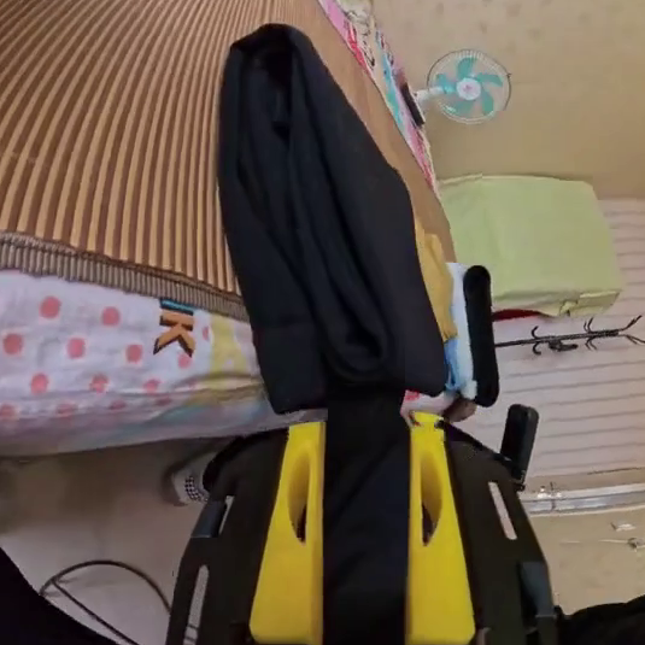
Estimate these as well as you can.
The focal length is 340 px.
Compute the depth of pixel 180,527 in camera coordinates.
73.7 cm
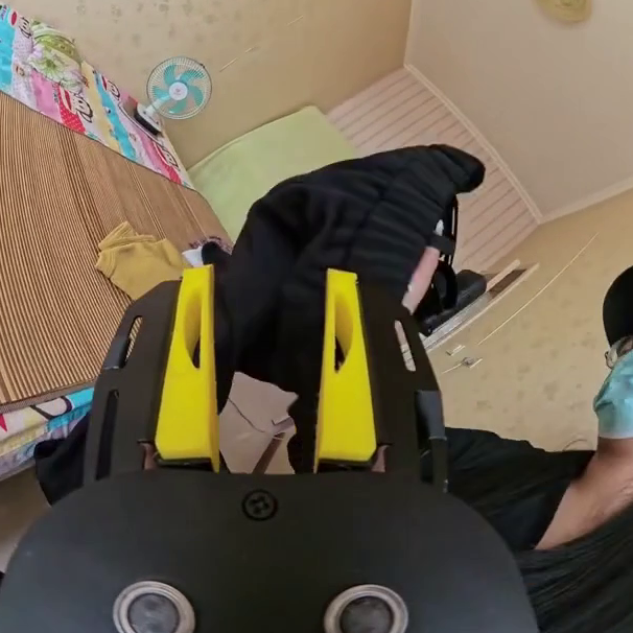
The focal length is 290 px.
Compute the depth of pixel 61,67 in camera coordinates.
60.6 cm
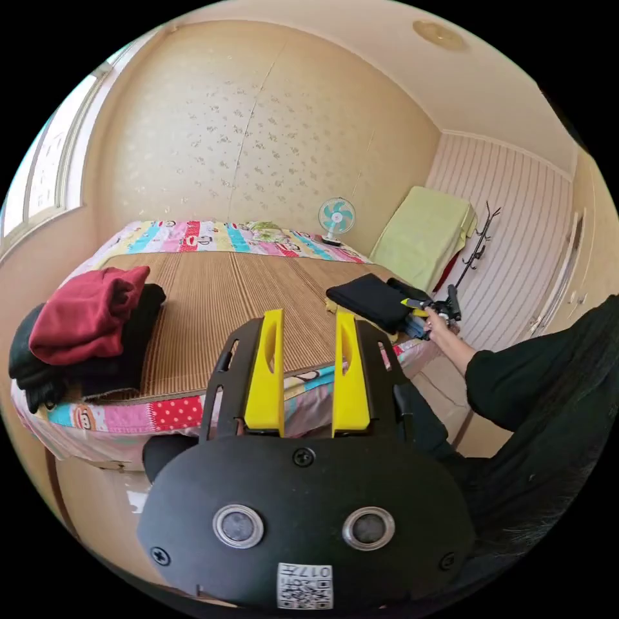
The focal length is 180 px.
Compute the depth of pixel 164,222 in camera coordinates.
118.0 cm
